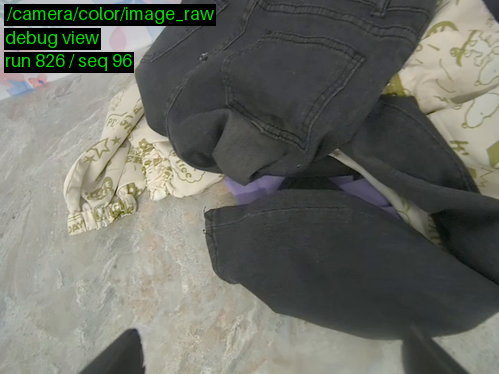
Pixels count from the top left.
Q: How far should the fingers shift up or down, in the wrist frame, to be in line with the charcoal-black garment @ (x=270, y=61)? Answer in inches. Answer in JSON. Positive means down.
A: {"down_in": -2.0}
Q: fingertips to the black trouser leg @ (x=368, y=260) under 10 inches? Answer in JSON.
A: {"estimate": true}
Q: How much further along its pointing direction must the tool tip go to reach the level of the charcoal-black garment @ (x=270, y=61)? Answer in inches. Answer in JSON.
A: {"estimate_in": 9.0}
